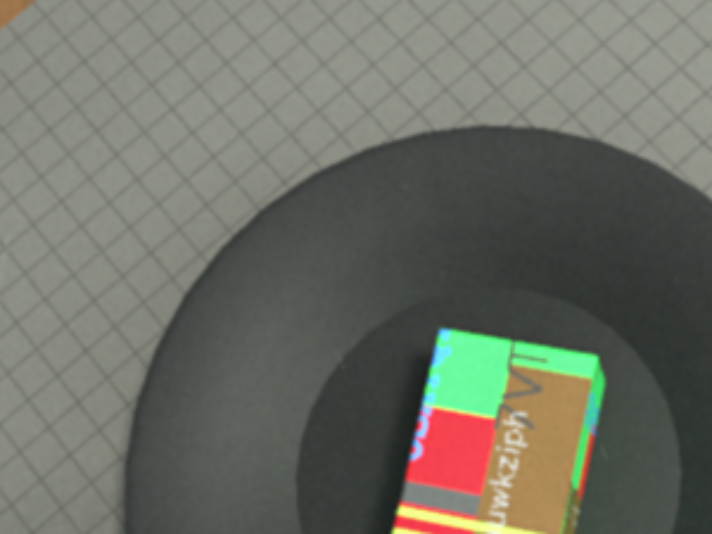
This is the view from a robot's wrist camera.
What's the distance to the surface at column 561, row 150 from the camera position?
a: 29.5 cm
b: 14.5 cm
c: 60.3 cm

a

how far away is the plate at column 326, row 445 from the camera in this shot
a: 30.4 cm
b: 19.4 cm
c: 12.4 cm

a

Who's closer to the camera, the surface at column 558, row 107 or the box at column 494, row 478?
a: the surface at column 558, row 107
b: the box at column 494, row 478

b

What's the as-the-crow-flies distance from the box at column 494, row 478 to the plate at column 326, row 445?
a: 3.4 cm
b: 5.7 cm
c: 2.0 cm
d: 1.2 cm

b

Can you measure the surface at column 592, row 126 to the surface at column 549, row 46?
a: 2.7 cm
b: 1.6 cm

a

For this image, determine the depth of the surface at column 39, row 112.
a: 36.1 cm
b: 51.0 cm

a

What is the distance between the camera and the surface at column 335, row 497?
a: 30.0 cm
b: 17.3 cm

a

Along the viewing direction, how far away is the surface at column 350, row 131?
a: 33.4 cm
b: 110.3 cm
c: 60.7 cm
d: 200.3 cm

a

